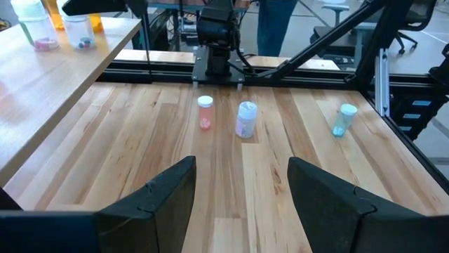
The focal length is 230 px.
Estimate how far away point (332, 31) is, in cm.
47.7
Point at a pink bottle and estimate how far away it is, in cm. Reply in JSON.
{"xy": [204, 112], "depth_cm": 40.3}
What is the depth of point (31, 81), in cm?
25.6
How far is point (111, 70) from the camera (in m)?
0.55
